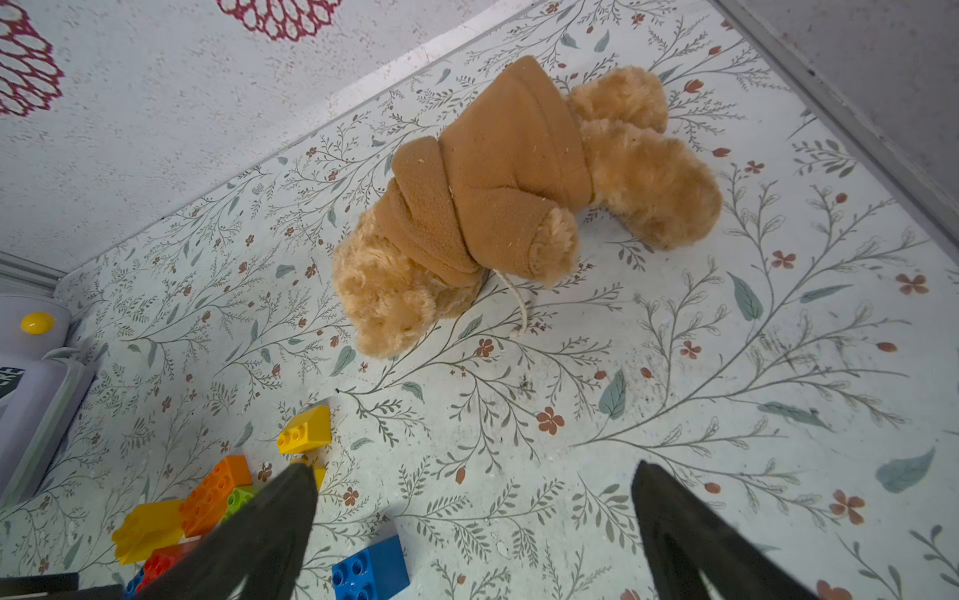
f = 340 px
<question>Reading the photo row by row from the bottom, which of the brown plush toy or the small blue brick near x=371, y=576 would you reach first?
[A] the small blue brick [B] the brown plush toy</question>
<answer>[A]</answer>
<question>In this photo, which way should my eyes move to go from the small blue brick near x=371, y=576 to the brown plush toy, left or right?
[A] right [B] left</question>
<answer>[A]</answer>
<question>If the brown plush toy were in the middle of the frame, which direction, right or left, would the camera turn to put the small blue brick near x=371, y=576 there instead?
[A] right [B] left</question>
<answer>[B]</answer>
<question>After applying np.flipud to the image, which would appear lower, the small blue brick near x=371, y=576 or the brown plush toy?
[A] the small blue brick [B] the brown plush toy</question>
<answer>[B]</answer>
